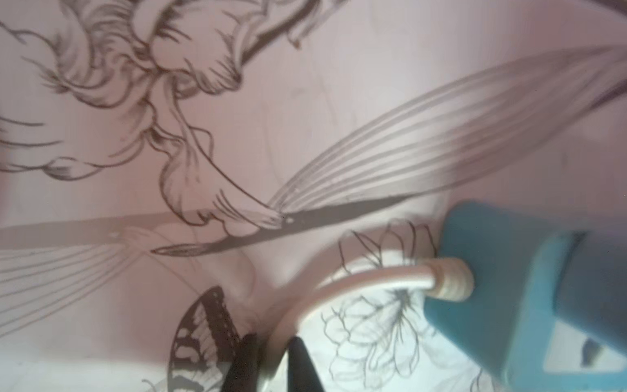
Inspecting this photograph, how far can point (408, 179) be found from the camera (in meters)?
0.10

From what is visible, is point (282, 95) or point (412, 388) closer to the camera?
point (282, 95)

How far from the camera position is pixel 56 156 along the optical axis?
0.211 feet

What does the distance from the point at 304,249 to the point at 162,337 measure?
53mm

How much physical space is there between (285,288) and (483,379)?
0.10 meters

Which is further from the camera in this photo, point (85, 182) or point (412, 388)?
point (412, 388)

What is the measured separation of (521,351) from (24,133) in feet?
0.47

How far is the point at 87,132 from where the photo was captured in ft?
0.21

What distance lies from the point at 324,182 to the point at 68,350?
0.305 ft

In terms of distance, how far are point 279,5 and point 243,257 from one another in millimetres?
71

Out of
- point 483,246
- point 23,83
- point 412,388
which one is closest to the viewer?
point 23,83

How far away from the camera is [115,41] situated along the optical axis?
64 mm

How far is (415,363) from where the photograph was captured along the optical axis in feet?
0.39

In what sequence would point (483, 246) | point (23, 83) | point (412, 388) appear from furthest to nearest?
point (412, 388), point (483, 246), point (23, 83)

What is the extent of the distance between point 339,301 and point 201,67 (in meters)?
0.08

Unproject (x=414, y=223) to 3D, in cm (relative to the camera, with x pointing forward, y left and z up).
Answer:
(10.4, -3.5, -0.9)

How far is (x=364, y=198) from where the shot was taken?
9.6 centimetres

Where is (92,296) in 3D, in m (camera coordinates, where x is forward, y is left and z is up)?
(0.073, 0.066, -0.028)

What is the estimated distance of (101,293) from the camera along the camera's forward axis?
0.07 metres

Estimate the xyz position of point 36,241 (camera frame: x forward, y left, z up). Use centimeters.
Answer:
(6.6, 7.7, -1.2)

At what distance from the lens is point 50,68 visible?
0.06 m

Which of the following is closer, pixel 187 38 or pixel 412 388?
pixel 187 38

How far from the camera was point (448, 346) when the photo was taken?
4.77 inches
